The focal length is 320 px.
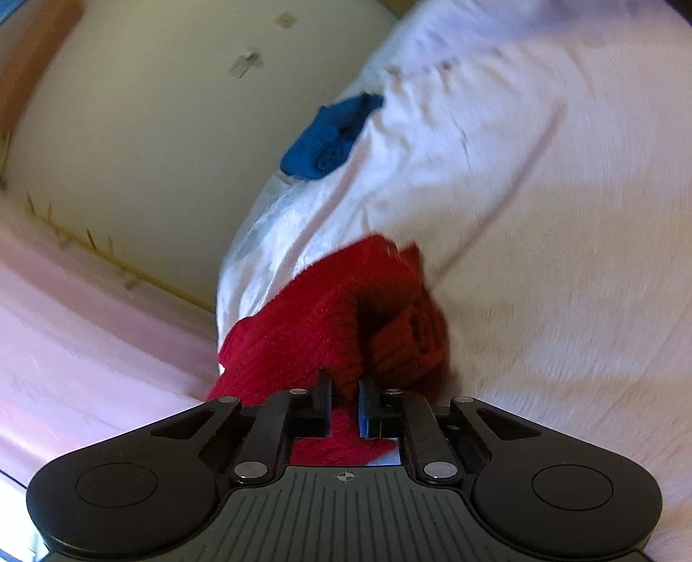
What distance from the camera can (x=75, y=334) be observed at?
866mm

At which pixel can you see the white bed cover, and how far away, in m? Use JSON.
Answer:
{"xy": [541, 216], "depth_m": 0.214}

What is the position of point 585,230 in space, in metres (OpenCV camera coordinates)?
(0.167, -0.049, 0.179)

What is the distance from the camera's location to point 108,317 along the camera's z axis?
3.402ft

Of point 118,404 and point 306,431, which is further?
point 118,404

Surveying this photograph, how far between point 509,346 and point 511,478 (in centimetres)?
16.1

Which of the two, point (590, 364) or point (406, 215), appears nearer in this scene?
point (590, 364)

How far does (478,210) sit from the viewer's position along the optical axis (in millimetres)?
270

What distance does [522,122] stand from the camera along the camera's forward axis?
26.0cm

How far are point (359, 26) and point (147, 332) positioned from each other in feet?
6.231

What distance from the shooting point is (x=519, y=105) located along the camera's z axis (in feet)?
0.886

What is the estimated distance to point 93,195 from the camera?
3.938 feet

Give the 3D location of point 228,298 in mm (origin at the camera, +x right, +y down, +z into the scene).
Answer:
(-232, -2, 587)

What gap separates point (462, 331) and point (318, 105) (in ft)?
5.489

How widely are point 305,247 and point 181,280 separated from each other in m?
1.393

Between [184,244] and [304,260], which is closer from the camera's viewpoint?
[304,260]

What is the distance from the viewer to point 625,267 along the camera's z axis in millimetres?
147

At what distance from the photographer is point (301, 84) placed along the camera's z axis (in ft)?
4.595
